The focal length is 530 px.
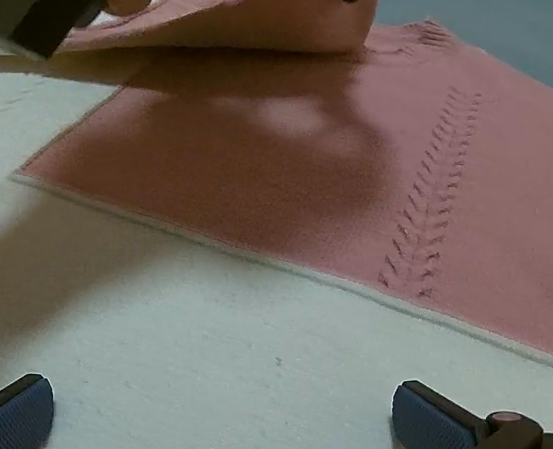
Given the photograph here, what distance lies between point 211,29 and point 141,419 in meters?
0.225

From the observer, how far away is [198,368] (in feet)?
0.522

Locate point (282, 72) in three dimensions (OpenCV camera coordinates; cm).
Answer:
(0.5, -9.0, 30.7)

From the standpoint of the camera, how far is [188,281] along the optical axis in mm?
184

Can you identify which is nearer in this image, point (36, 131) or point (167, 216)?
point (167, 216)

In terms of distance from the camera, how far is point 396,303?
7.37 inches

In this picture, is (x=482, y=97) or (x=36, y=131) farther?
(x=482, y=97)

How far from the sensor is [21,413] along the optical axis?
0.105 metres

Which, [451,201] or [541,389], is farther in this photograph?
[451,201]

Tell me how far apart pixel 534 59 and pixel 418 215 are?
0.284 metres

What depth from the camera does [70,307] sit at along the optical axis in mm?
169

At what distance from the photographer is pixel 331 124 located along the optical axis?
270 mm

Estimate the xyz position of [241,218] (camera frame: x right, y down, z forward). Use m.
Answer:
(-0.014, -0.003, 0.210)

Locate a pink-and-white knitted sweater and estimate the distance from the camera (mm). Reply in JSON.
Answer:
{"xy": [315, 225], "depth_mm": 212}

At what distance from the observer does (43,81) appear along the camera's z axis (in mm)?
276

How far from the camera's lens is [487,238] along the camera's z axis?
0.218 meters

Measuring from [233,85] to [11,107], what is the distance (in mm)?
123

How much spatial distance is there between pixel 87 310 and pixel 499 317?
150 millimetres
